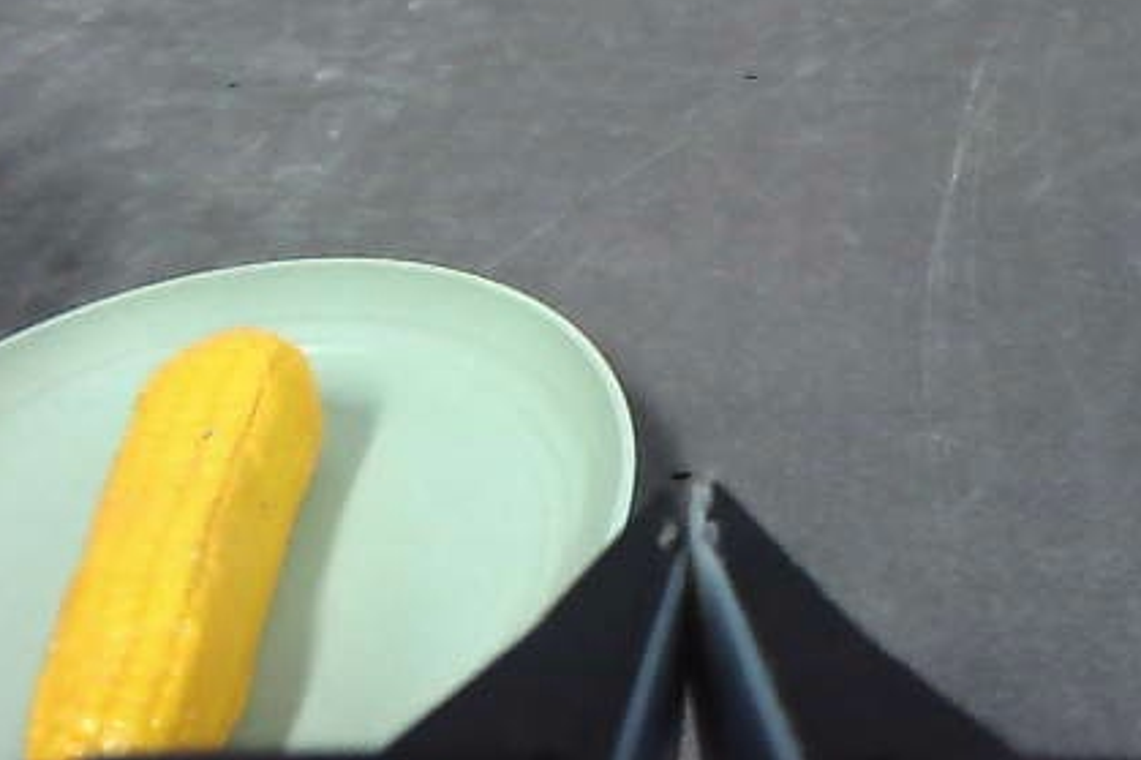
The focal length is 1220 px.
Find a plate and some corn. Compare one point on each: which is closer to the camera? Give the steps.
Plate: at (483, 420), depth ≈ 32.7 cm
Corn: at (181, 543), depth ≈ 24.9 cm
Depths: 24.9 < 32.7
Closer to the camera: corn
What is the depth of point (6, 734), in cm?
25.6
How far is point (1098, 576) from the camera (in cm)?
27.8
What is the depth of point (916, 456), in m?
0.32
